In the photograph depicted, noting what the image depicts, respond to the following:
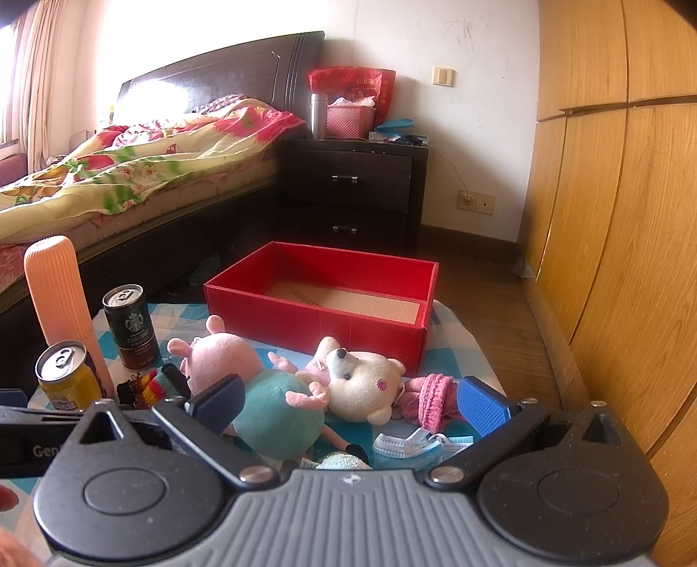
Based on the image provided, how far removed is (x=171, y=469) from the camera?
5.2 centimetres

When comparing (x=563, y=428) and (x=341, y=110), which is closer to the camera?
(x=563, y=428)

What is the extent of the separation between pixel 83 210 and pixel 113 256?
0.130 metres

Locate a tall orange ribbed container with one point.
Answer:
(59, 301)

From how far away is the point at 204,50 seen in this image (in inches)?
49.34

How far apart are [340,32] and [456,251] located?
116.1 centimetres

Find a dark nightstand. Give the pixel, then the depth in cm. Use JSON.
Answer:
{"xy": [353, 196], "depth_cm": 106.2}

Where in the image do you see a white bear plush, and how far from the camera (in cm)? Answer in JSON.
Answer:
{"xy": [362, 384], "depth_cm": 28.0}

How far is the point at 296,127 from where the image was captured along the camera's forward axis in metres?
1.065

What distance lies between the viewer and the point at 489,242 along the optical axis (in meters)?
1.344

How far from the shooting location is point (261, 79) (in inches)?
46.52

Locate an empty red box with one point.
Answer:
(323, 305)

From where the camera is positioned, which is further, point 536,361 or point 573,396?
point 536,361

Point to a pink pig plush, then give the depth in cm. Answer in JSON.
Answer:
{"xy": [279, 411], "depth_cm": 22.1}

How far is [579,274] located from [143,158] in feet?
3.576

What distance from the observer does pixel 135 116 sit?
1439mm

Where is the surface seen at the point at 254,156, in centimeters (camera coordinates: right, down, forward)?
(-31.2, -46.8, 93.7)

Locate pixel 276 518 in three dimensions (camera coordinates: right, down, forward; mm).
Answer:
(-12, 36, 44)

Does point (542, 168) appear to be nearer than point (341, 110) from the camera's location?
Yes

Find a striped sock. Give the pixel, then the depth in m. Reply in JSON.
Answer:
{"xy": [148, 388], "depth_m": 0.266}

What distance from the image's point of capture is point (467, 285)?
114.0 cm

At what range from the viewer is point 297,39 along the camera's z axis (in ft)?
3.522

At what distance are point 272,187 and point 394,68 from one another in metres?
0.762
